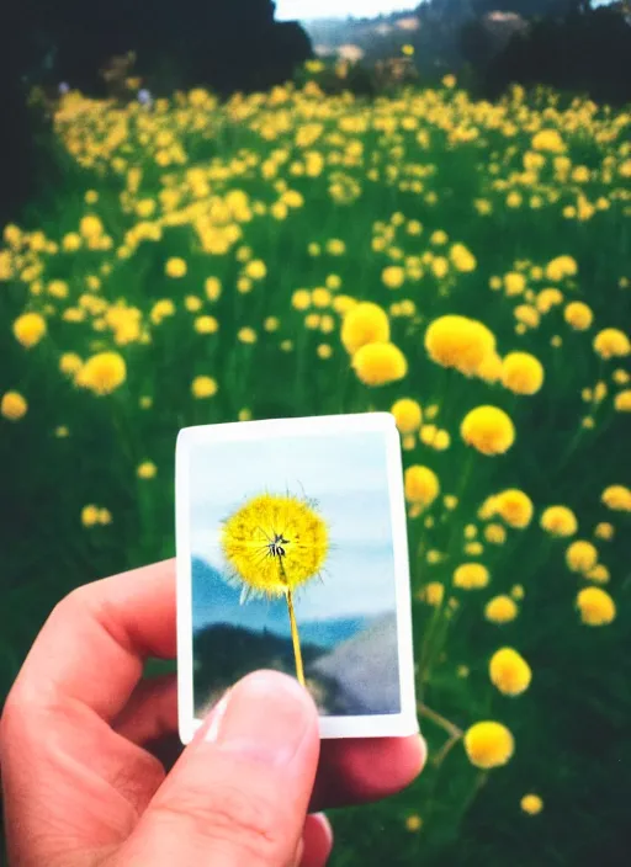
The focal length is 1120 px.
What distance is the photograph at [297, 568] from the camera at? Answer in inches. 9.2
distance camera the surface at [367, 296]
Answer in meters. 0.335
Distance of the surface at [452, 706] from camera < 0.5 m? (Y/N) Y
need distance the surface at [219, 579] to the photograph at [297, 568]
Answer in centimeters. 1.6
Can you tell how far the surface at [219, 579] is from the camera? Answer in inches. 9.2
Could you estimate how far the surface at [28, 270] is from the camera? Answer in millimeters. 343
